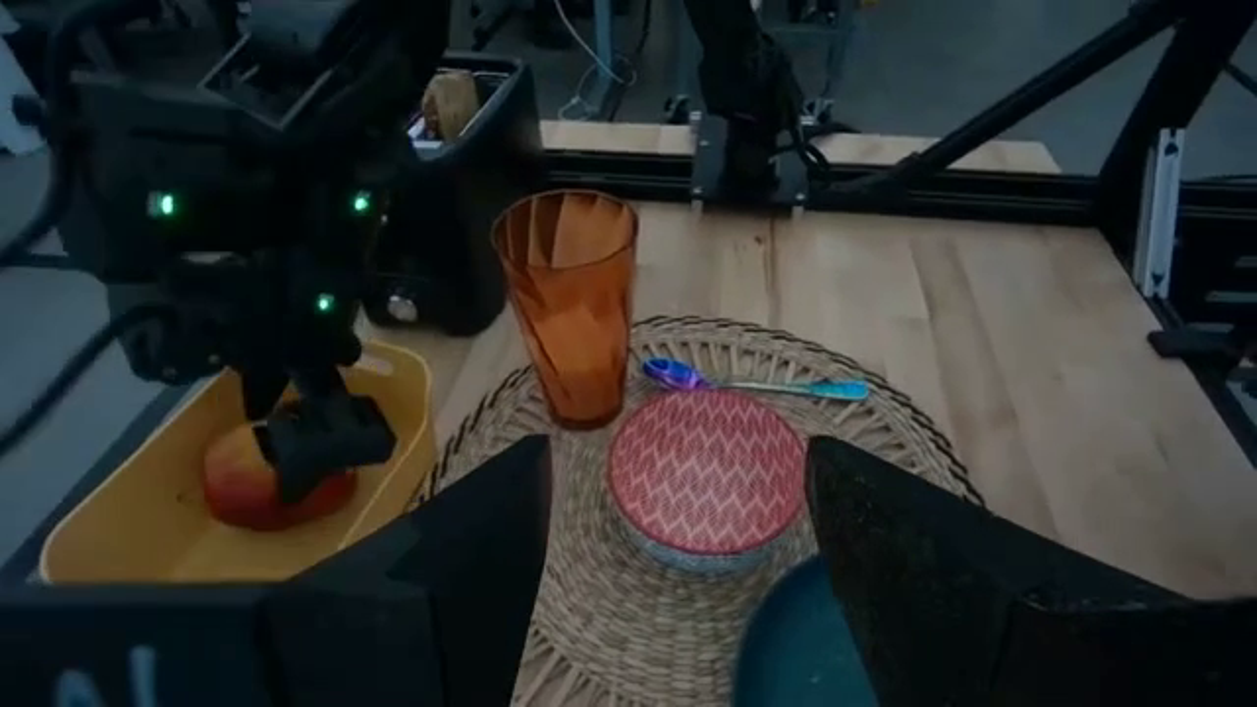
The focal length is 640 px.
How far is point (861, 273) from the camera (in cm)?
61.0
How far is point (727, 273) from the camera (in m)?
0.615
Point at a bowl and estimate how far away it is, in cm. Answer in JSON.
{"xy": [704, 472], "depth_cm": 38.3}
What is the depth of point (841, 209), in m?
0.685
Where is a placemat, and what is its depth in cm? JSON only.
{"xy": [639, 621], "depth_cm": 37.6}
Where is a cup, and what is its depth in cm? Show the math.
Location: (564, 232)
Endpoints: (565, 191), (565, 427)
Span in pixels = 427 - 191 = 236 px
Real span ≈ 17.0 cm
Distance = focal length · real span / span in pixels = 640 · 17.0 / 236 = 46.1 cm
